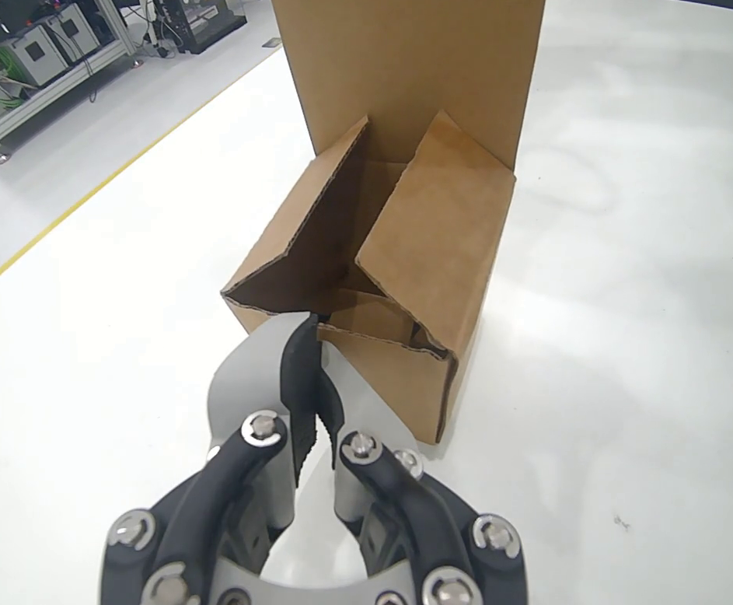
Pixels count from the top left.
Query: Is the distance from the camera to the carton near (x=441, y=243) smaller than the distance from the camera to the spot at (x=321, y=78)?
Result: Yep.
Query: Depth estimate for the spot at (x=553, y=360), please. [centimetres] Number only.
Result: 18.5
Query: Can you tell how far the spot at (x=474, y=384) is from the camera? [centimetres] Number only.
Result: 18.2
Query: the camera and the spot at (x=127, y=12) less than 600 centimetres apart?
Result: Yep.
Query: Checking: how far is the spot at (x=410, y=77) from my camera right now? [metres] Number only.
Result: 0.150
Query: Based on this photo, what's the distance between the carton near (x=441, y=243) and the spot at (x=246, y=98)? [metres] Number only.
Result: 0.380
